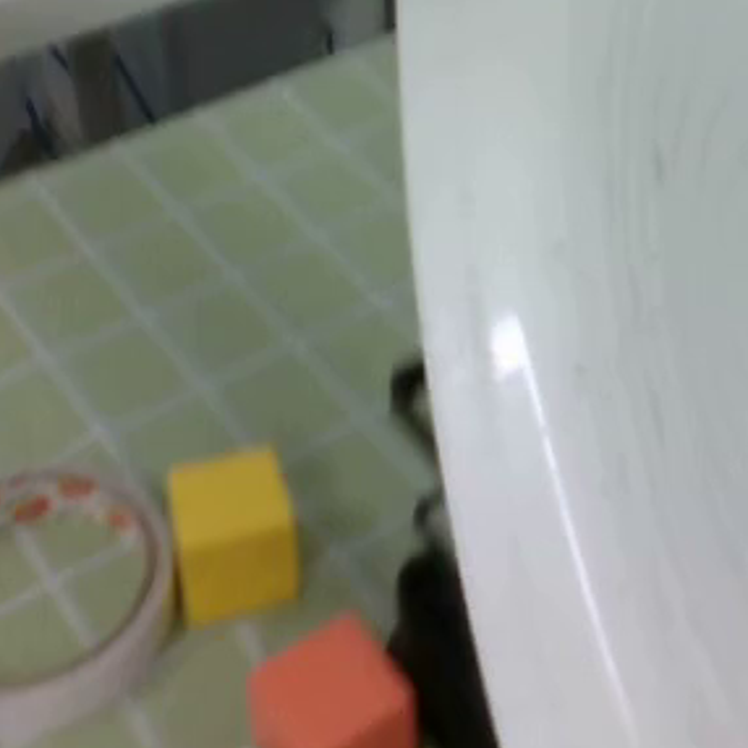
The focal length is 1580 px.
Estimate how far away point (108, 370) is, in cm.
56.8
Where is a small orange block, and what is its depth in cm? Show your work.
Pixel: (328, 702)
Edge pixels: (249, 690), (409, 690)
Size in the image = 409 - 249 = 160 px
Real size ≈ 4.4 cm
Distance from the camera = focal length · real size / size in the image = 1580 · 4.4 / 160 = 43.5 cm
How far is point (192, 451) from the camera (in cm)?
54.0
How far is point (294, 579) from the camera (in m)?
0.490
